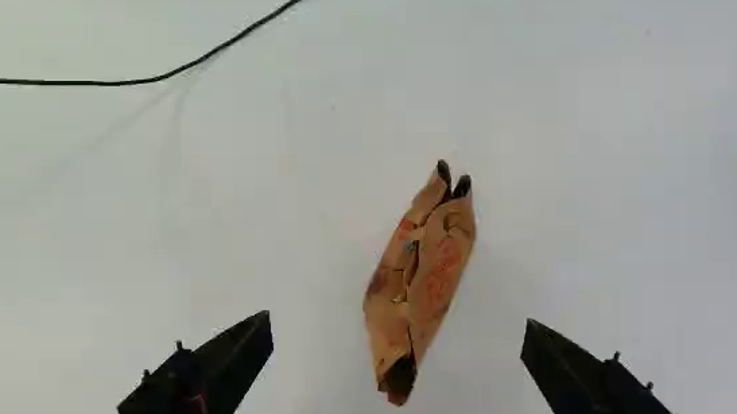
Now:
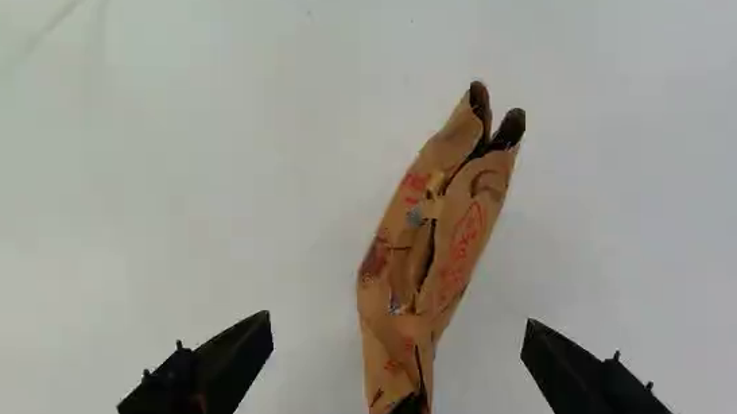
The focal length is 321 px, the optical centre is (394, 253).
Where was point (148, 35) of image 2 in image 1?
[216, 121]
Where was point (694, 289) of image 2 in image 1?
[636, 309]
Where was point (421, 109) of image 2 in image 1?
[413, 173]
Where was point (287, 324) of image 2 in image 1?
[306, 339]
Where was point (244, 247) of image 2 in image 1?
[275, 275]
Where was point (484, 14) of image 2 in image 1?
[457, 109]
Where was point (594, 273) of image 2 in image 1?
[553, 296]
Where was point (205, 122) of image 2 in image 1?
[252, 182]
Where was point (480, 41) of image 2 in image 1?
[455, 126]
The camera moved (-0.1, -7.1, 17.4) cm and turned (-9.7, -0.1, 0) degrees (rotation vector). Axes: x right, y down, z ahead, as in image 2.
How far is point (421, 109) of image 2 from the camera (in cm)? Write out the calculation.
Same point in image 1: (413, 173)
Lens distortion: small
Without the rotation = (413, 173) rotated by (9.7, 0.1, 0) degrees = (415, 112)
Shift in x = 415 − 421 = -6 px, too small to triangulate
Estimated depth ≈ 62.3 cm
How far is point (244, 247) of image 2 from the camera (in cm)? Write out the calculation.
Same point in image 1: (275, 275)
Lens distortion: small
Without the rotation = (275, 275) rotated by (9.7, 0.1, 0) degrees = (275, 221)
Shift in x = 275 − 244 = 31 px
Pixels from centre = 275 − 394 = -119 px
Depth = (focal length × move right − pixels from centre × move ahead) / shift = (321 × (-0.1) − (-119) × 17.4) / 31 = (-32.1 − (-2070.6)) / 31 = 2038.5 / 31 = 65.8 cm
